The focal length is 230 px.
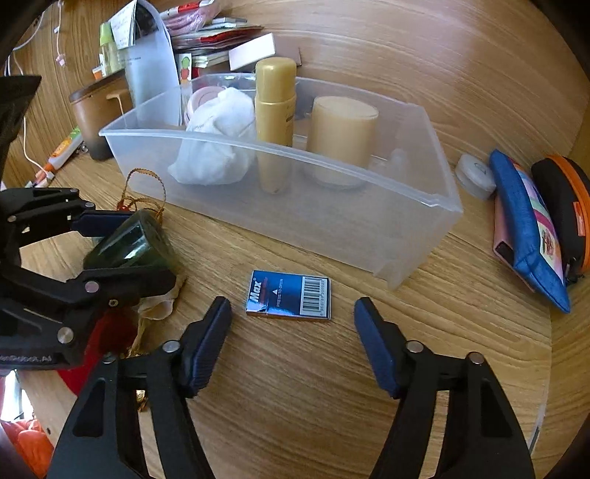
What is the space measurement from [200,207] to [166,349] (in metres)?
0.12

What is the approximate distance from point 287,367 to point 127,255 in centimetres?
10.6

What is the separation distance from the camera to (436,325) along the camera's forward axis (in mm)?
125

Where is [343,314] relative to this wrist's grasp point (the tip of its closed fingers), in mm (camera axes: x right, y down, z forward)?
(30, 5, 1)

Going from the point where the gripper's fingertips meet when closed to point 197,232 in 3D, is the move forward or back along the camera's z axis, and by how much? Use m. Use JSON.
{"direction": "forward", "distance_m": 0.030}

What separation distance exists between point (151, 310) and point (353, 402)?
12.8cm

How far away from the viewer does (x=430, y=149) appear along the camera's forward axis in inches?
4.79

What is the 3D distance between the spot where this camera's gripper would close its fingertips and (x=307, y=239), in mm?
43

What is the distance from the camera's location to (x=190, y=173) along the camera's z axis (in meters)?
0.13

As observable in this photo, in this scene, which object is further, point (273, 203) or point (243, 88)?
point (243, 88)

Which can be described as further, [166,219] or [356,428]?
[166,219]

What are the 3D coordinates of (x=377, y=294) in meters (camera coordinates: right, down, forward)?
(0.055, 0.032, 0.138)

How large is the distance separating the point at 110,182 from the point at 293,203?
8.96 inches

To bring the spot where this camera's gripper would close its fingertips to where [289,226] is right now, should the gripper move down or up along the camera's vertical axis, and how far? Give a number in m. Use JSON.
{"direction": "up", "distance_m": 0.048}

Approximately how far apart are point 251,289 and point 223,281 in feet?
0.07

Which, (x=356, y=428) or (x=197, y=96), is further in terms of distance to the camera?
(x=197, y=96)

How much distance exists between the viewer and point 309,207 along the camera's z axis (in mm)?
118

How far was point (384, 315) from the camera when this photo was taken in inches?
5.11

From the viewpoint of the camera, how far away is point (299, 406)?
9.7cm

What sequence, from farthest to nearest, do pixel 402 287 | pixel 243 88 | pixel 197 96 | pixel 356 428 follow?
pixel 243 88, pixel 197 96, pixel 402 287, pixel 356 428

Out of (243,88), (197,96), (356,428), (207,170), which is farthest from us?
(243,88)

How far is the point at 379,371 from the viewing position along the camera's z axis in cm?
7.4

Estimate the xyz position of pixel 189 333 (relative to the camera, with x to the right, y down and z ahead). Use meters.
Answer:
(-0.041, 0.036, 0.081)

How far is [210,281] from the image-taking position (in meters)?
0.14

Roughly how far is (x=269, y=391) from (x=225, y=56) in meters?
0.36

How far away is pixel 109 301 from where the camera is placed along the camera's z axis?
3.03 inches

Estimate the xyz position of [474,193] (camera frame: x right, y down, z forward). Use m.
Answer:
(0.231, -0.065, 0.214)
